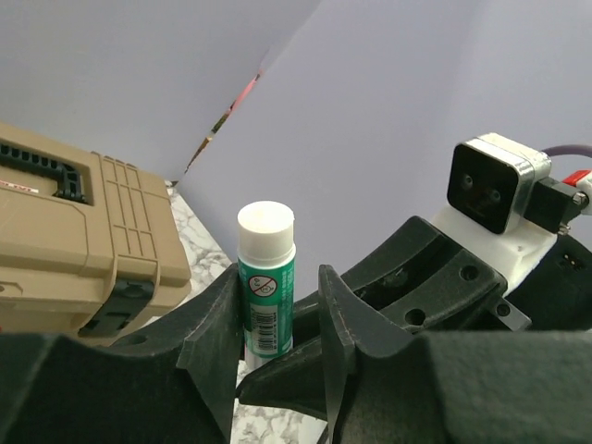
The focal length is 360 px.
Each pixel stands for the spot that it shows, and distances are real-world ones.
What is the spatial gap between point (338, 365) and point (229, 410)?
0.162ft

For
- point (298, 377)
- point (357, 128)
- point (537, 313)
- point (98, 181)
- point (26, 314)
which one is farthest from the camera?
point (357, 128)

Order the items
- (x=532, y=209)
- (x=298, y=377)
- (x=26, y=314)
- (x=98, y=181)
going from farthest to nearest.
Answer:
1. (x=98, y=181)
2. (x=26, y=314)
3. (x=532, y=209)
4. (x=298, y=377)

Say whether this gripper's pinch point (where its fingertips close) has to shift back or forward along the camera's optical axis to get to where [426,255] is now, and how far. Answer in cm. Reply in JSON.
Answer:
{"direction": "forward", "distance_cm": 3.8}

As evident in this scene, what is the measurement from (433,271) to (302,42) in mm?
799

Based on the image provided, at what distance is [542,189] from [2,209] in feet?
1.50

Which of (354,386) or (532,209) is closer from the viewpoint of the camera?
(354,386)

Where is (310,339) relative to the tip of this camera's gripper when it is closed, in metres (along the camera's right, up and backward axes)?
(0.012, -0.029, -0.005)

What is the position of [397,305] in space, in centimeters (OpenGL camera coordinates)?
(4.6, -3.7, -16.8)

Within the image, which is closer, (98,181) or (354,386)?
(354,386)

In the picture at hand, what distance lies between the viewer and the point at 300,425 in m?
0.74

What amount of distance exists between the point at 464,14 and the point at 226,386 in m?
0.82

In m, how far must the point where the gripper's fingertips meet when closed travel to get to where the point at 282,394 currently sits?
0.05

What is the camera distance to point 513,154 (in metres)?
0.18

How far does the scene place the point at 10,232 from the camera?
353 millimetres

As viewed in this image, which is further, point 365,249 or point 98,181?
point 365,249

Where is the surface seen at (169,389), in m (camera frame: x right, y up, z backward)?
(-0.022, -0.028, -0.061)

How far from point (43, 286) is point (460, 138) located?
0.73m

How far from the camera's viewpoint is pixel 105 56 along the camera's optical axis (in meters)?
0.59

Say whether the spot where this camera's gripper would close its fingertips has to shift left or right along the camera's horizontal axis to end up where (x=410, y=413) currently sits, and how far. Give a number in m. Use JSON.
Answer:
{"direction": "right", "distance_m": 0.020}

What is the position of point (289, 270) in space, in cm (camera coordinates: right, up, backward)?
(-0.3, -1.4, -11.9)

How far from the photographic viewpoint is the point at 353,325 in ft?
0.28

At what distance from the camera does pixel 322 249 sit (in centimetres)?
89.1

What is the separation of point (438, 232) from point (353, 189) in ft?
2.16

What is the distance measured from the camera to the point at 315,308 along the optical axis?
166 mm

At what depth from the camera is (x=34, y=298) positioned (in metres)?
0.36

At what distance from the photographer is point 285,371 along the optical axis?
0.483 ft
